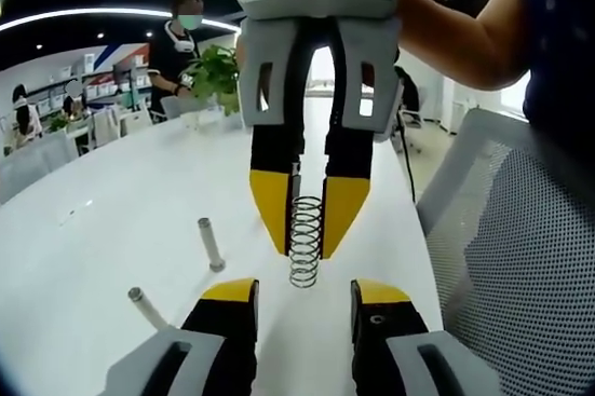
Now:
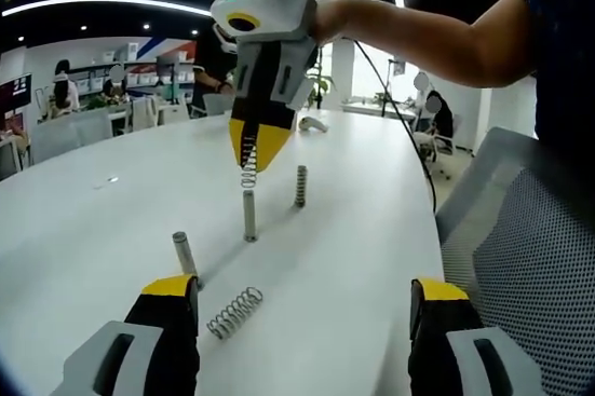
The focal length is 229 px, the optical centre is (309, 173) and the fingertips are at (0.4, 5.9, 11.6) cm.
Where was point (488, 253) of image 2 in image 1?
[479, 247]
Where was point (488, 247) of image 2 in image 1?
[479, 240]
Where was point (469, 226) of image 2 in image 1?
[454, 215]
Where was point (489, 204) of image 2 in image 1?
[474, 191]
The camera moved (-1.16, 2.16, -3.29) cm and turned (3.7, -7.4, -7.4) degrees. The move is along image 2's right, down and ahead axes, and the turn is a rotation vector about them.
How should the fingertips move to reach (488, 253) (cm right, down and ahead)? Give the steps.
Match in image 1: (479, 247)
Lens distortion: too large to triangulate
Depth ≈ 17.5 cm
Right of the camera ≈ 18.9 cm
Down from the camera ≈ 8.4 cm
Offset = (right, down, depth) − fingertips = (18.9, 8.4, 17.5) − (0.4, 5.9, 11.6) = (18.5, 2.5, 5.9) cm
Between the fingers? no
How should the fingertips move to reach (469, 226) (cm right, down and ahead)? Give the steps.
Match in image 1: (454, 215)
Lens distortion: noticeable, but triangulation still works here
With the camera's turn undone = (454, 215) rotated by (-3.7, 7.4, 7.4) degrees = (494, 258)
Disparity in y = 258 − 226 = 32 px
Pixels from centre = 258 − 173 = 85 px
Depth = (focal length × move down − pixels from centre × move ahead) / disparity = (229 × 2.16 − 85 × (-3.29)) / 32 = (494.64 − (-279.65)) / 32 = 774.29 / 32 = 24.2 cm
Right of the camera ≈ 21.0 cm
Down from the camera ≈ 6.9 cm
Offset = (right, down, depth) − fingertips = (21.0, 6.9, 24.2) − (0.4, 5.9, 11.6) = (20.6, 1.0, 12.6) cm
Between the fingers? no
